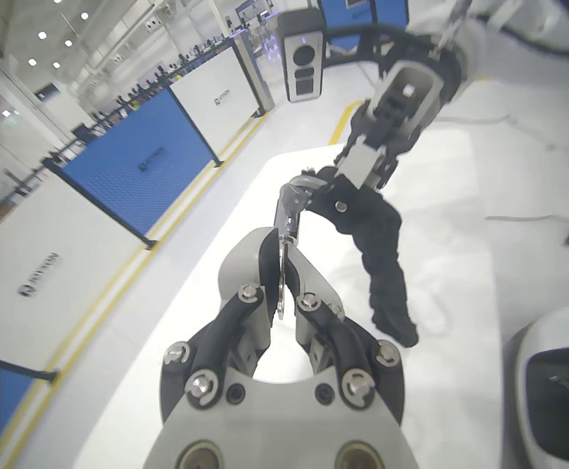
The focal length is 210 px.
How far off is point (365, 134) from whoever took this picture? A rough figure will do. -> 139 millimetres
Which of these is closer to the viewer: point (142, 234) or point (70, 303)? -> point (70, 303)
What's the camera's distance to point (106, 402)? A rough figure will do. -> 1374 millimetres
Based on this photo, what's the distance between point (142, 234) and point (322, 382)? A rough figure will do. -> 2874 millimetres
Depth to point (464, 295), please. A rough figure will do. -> 282 millimetres
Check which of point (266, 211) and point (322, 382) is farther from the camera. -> point (266, 211)
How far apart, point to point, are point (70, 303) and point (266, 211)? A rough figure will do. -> 2514 millimetres
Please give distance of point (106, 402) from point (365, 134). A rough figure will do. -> 2142 millimetres
